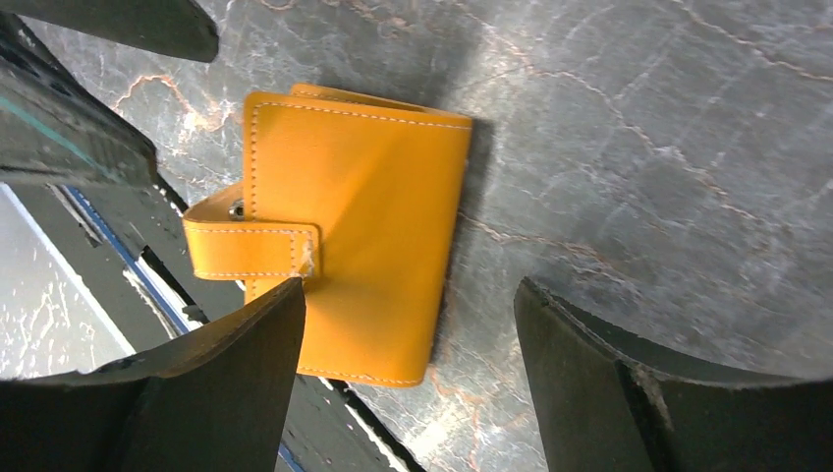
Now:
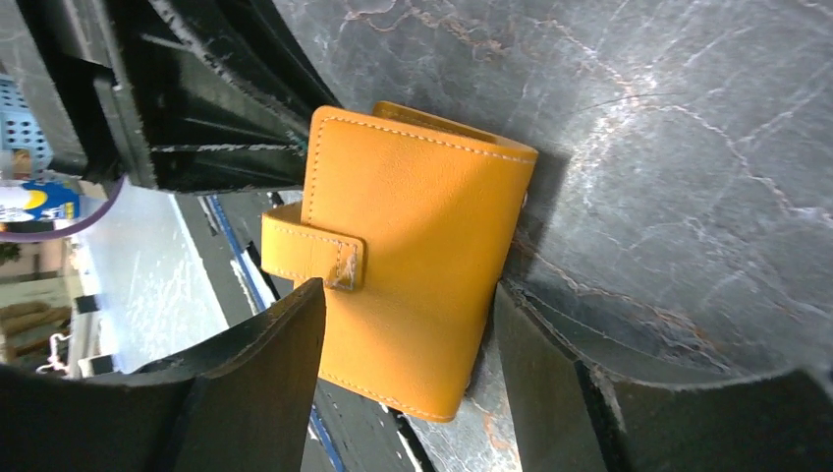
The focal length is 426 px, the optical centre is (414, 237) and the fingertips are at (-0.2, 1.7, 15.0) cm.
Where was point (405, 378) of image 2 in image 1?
[373, 355]
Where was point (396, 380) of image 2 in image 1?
[364, 358]
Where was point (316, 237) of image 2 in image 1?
[264, 230]
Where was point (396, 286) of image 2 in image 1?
[356, 267]
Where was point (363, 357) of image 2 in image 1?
[326, 342]
